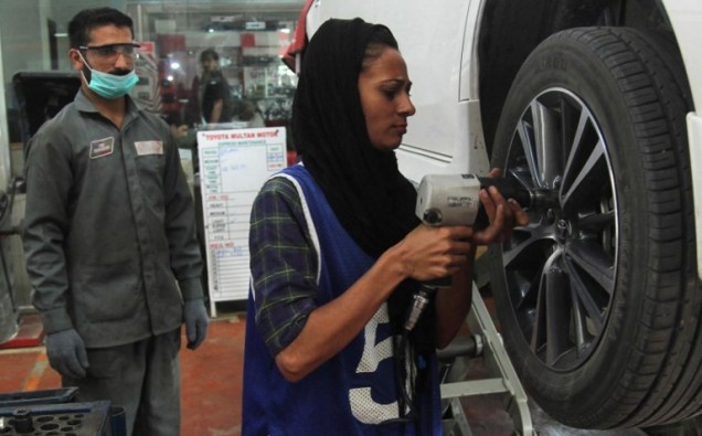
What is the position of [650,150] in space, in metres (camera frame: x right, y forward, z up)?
(0.51, 1.20, 0.11)

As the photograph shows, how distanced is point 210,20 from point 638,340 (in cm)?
605

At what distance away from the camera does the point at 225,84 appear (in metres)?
6.52

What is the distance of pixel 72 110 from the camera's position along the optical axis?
235 centimetres

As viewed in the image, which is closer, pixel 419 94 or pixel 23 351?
pixel 419 94

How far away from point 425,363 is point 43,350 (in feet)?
12.6

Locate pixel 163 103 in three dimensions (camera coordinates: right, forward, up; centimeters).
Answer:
(-168, 639, 103)

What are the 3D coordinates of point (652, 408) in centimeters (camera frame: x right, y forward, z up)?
(57, 134, -36)

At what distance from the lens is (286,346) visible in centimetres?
125

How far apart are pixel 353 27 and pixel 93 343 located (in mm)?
1523

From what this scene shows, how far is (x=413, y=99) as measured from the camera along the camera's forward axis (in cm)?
243

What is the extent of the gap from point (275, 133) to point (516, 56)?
10.9 feet

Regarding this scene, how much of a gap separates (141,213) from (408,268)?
1433mm

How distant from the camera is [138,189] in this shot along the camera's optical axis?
7.86 feet

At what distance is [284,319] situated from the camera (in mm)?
1253

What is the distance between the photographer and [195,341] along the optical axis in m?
2.69

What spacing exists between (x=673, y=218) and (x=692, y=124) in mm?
161

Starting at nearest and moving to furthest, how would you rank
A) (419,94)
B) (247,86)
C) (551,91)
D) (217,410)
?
(551,91) → (419,94) → (217,410) → (247,86)

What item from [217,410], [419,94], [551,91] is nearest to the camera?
[551,91]

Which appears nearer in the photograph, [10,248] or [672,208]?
[672,208]

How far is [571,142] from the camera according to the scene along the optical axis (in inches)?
59.4

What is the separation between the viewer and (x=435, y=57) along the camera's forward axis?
2.17 meters

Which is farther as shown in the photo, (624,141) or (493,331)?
(493,331)
